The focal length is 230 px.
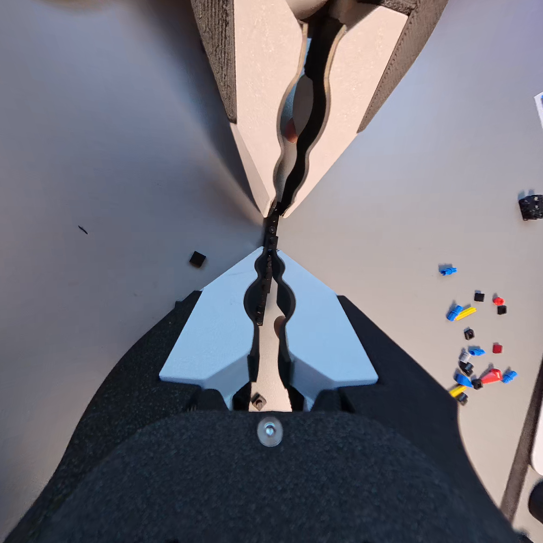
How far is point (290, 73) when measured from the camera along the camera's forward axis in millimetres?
89

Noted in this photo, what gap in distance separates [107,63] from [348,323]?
190mm

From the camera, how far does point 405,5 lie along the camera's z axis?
0.267ft

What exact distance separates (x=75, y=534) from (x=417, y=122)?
0.27m

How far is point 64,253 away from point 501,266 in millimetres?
353

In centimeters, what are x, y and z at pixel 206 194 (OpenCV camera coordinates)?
(-4.3, -5.0, 14.9)

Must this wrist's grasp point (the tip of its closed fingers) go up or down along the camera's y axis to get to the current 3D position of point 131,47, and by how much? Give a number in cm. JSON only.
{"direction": "up", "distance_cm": 11.6}

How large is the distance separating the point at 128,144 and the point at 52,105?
1.58 inches

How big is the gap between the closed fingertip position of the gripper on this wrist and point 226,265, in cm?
3.3

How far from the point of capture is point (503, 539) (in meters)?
0.04

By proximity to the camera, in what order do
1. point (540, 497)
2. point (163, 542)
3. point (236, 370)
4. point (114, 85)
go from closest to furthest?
1. point (163, 542)
2. point (236, 370)
3. point (114, 85)
4. point (540, 497)

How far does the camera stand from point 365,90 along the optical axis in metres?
0.10

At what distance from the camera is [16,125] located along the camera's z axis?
0.12m

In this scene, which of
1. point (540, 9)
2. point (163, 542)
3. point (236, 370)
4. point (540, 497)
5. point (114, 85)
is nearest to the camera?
point (163, 542)

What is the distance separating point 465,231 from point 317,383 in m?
0.22

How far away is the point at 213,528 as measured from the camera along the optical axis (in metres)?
0.04

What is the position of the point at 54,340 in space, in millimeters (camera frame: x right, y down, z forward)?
(-128, 40, 134)

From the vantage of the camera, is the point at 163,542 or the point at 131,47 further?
the point at 131,47

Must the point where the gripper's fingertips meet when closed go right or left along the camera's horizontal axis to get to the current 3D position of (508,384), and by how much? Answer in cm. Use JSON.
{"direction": "right", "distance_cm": 24.4}

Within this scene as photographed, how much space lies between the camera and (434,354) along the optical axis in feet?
0.68

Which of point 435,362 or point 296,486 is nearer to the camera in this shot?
point 296,486

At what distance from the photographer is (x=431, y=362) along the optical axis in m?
0.21

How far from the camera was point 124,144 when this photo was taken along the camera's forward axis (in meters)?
0.14

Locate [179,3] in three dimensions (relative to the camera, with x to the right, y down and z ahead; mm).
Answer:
(-55, -161, 137)

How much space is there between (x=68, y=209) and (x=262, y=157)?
11.6 cm

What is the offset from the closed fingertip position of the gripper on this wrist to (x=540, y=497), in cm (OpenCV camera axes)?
(29.8, 26.5, 10.0)

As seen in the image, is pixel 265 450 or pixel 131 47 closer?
pixel 265 450
